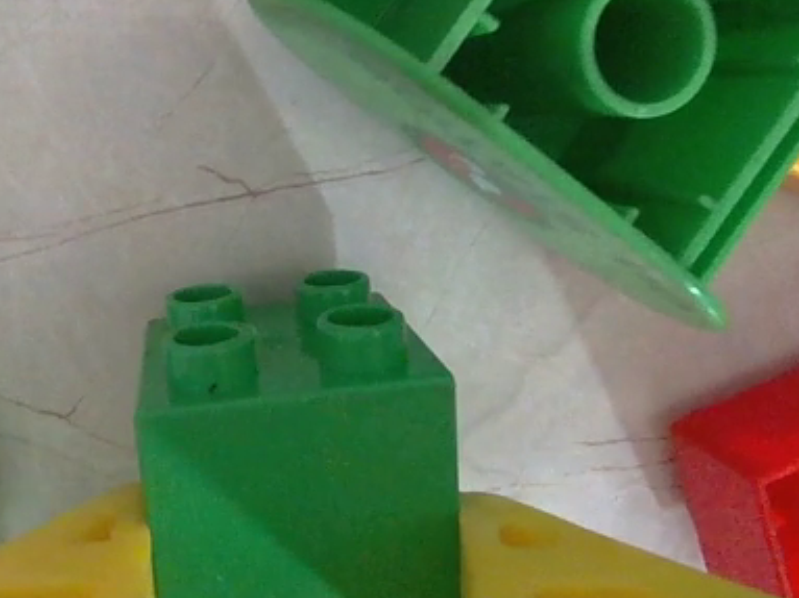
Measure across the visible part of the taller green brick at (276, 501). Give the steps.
Actual size ~ 2.9 cm
Edges: (149, 510), (456, 490)
Size in the image = sqrt((456 - 149)**2 + (510 - 490)**2) = 308 px
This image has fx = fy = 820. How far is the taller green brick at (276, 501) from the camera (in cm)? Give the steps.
Depth = focal length * actual size / size in the image = 820 * 2.9 / 308 = 7.7 cm
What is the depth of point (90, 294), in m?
0.109
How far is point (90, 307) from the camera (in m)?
0.109
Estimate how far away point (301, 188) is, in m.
0.111
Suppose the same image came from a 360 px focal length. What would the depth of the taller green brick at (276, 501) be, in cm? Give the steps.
Depth = focal length * actual size / size in the image = 360 * 2.9 / 308 = 3.4 cm
